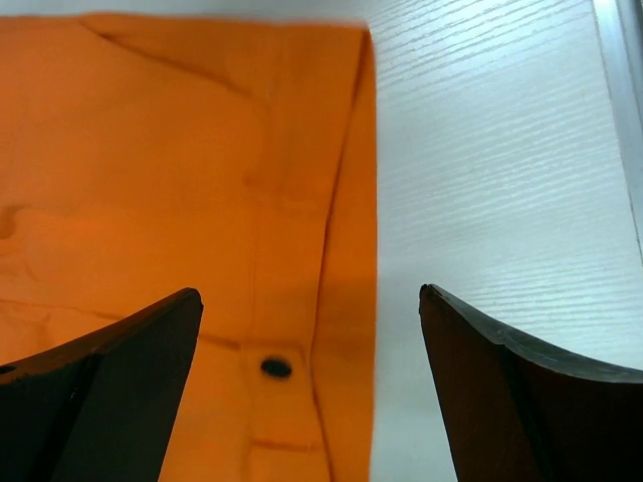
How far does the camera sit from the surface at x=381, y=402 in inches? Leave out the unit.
10.1
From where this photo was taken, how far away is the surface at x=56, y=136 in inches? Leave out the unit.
11.1
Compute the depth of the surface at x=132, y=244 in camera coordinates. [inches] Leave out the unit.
11.2
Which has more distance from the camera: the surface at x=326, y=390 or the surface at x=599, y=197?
surface at x=326, y=390
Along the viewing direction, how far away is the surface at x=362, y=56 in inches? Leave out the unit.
8.3
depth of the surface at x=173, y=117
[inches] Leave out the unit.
9.9
